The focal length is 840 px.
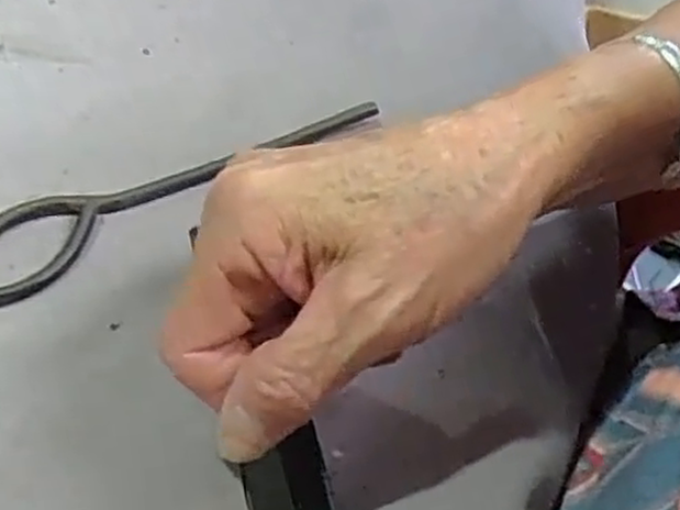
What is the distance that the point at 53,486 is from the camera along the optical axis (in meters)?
0.27

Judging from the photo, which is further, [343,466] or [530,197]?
[343,466]

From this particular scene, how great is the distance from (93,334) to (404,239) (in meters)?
0.14

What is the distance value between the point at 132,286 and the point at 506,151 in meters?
0.16

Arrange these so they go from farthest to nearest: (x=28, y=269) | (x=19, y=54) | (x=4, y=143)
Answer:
(x=19, y=54) → (x=4, y=143) → (x=28, y=269)

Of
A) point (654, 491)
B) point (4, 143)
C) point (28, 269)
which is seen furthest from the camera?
point (4, 143)

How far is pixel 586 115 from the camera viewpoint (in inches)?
9.26

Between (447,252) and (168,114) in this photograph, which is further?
(168,114)

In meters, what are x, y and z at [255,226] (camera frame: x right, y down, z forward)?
(-0.021, -0.007, 0.216)

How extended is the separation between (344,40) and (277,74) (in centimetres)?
4.2

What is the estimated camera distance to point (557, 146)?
230 mm

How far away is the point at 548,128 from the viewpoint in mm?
231

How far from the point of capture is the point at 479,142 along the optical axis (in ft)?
0.73

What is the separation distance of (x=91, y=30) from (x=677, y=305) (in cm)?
31.4

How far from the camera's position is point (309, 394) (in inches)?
8.41

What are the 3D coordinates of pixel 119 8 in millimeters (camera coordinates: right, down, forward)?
(-110, -124, 433)

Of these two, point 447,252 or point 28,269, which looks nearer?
point 447,252

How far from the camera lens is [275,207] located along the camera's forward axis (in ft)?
0.71

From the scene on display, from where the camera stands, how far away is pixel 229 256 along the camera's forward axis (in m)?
0.22

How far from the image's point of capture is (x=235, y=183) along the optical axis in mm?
218

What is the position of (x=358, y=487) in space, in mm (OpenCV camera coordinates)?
(6, 73, 265)

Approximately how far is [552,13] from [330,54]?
0.413 feet

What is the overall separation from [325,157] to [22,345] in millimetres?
145
